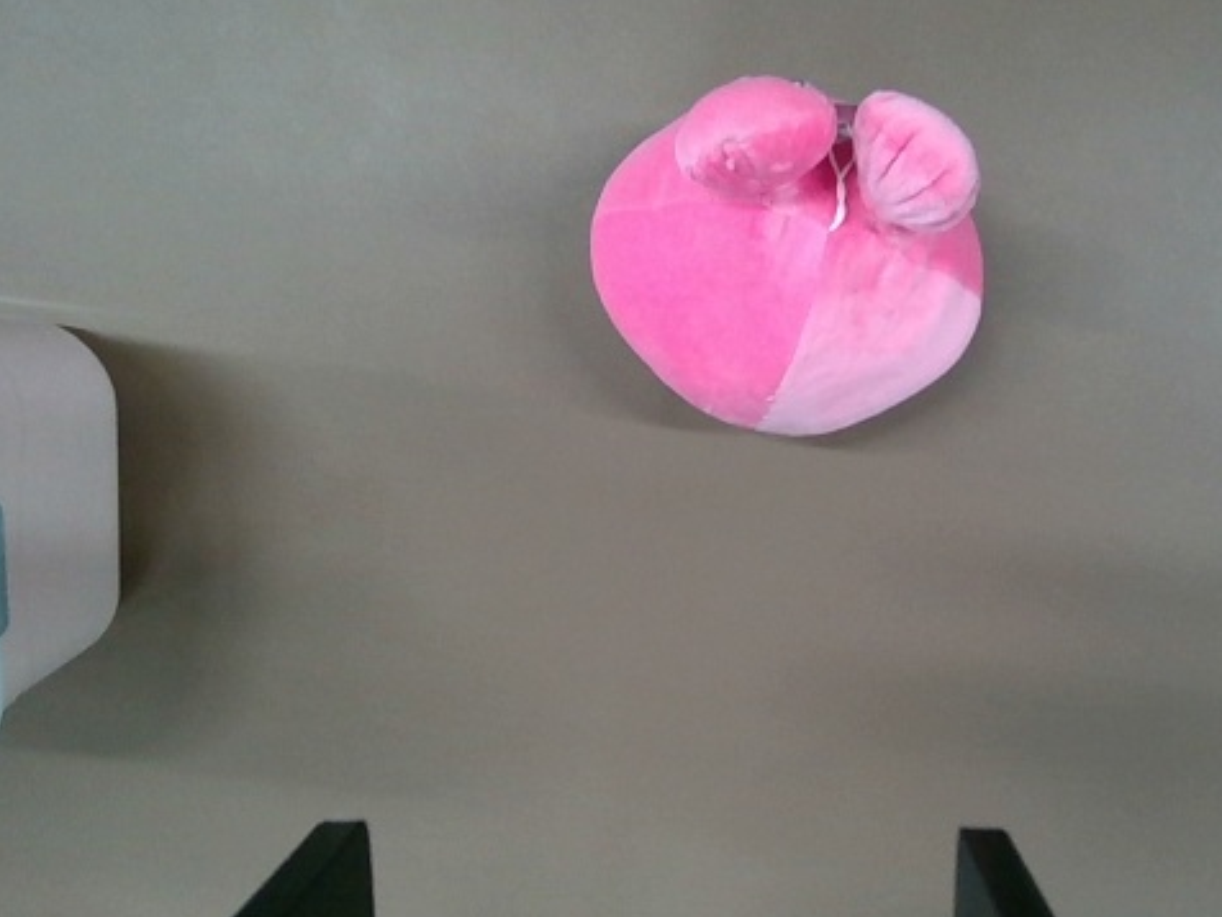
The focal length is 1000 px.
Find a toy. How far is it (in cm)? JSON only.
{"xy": [789, 263], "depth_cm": 39.9}
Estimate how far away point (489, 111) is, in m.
0.53
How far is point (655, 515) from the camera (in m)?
0.57
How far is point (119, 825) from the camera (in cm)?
61.3
